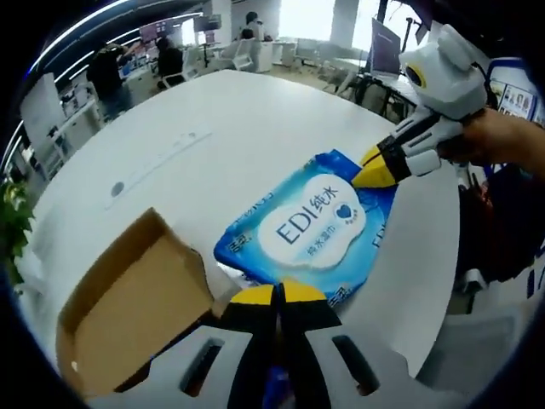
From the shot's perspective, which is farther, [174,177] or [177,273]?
[174,177]

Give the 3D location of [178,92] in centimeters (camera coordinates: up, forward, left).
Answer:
(47.2, 57.1, 43.0)

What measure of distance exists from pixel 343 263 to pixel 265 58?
4177 millimetres

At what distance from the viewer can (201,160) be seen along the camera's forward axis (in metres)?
0.305

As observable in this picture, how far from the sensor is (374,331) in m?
0.151

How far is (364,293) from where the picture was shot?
181 millimetres

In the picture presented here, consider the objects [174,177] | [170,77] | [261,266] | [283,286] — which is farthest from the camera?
[170,77]

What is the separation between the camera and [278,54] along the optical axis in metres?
3.258

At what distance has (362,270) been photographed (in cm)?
13.4

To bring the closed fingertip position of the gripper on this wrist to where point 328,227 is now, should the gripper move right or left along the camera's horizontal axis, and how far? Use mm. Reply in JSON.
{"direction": "right", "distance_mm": 45}

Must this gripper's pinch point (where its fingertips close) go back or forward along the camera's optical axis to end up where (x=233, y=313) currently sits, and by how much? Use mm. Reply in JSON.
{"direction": "back", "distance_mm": 58}

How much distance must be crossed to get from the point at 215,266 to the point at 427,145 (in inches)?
9.88

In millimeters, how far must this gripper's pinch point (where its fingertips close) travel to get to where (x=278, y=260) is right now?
12

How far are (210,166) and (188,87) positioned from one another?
0.619m

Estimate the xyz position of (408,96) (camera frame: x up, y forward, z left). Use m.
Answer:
(0.348, 0.397, -0.423)

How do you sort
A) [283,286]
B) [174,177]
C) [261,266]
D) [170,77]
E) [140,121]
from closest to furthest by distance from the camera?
1. [283,286]
2. [261,266]
3. [174,177]
4. [140,121]
5. [170,77]

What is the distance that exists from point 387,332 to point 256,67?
12.278 feet

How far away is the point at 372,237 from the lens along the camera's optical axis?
0.150 metres

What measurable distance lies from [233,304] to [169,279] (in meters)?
0.150

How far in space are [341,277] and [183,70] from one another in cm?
265.8

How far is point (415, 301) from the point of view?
0.166m

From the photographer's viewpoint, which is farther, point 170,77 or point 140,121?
point 170,77

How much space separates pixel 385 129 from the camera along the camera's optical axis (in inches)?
16.57

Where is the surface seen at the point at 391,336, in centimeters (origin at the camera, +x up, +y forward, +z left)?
(-16.4, 14.3, -13.8)

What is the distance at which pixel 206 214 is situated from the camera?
0.784 ft

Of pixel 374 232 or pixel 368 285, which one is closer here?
pixel 374 232

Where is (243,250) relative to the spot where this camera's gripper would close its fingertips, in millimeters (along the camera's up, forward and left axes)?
(12, 15, 27)
